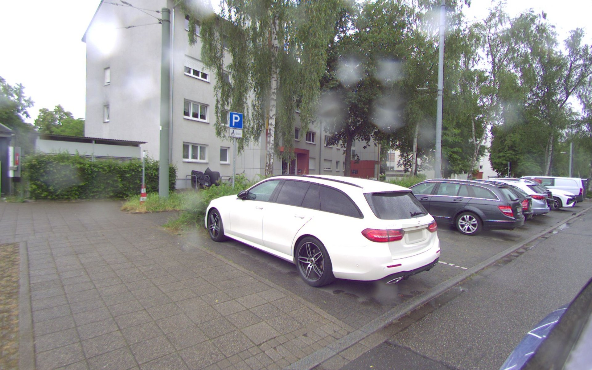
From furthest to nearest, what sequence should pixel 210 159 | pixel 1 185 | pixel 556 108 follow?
pixel 556 108
pixel 210 159
pixel 1 185

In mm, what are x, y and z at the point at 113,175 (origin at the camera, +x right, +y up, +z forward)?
(-7121, 239, 12241)

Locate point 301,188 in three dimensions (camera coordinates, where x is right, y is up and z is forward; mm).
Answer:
(141, -107, 4814)

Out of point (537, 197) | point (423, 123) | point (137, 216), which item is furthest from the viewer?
point (423, 123)

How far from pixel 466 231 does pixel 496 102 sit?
969 inches

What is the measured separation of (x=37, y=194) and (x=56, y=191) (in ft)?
1.75

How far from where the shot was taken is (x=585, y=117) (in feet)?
94.0

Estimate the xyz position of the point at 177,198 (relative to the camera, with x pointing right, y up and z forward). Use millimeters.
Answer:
(-3994, -558, 10641)

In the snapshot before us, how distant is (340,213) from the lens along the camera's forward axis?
407cm

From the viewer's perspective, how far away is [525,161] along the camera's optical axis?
5779cm

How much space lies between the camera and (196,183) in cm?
1824

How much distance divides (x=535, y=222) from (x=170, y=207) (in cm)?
1273

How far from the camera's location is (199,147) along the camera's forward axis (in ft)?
67.2

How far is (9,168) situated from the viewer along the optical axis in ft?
34.8

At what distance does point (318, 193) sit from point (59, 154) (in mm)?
11203

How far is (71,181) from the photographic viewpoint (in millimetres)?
11320

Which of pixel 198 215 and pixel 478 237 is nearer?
pixel 198 215

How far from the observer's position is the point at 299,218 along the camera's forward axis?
446cm

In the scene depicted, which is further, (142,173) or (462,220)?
(142,173)

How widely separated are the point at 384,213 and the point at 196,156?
1837cm

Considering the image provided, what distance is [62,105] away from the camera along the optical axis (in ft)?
223

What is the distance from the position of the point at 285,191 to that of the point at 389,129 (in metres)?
21.8

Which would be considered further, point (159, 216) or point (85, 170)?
point (85, 170)
